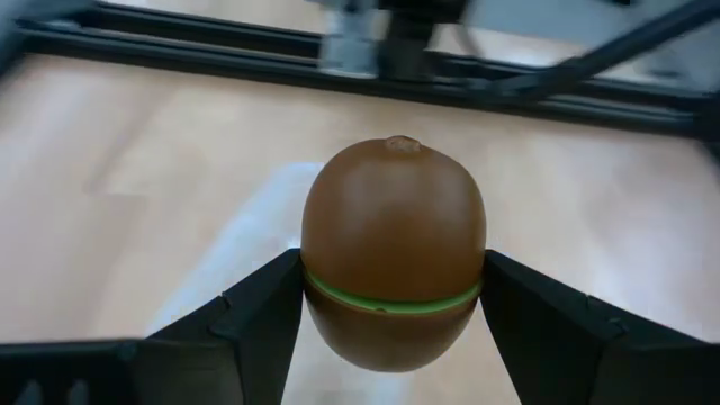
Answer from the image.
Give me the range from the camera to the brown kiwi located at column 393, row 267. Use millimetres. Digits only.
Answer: 82
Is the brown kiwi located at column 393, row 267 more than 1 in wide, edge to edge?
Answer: yes
